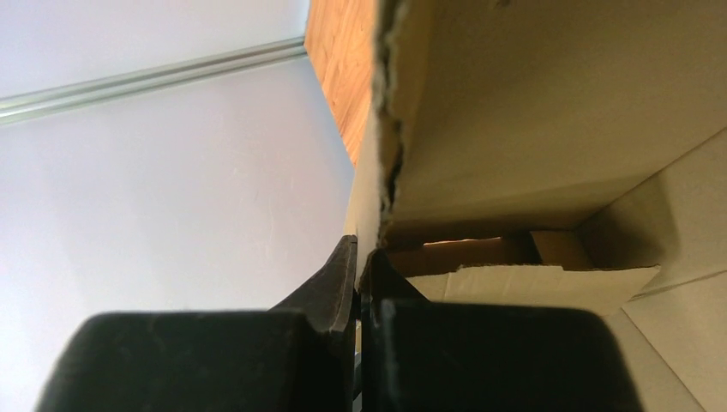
Of point (470, 166) and point (26, 187), nearest the camera position is point (470, 166).
Seen from the camera, point (51, 318) lies at a depth of 0.606 m.
Point (529, 245) is at a depth of 0.258 m.
Relative to the camera, point (351, 29) sits at a depth of 0.516 m.
From the lens, point (463, 197) is about 0.191 m away.
The estimated distance from point (463, 197) to point (369, 304) is 0.124 m.
Point (369, 304) is at a depth of 0.082 m.
The distance of point (470, 166) from point (351, 29) is about 0.421 m.
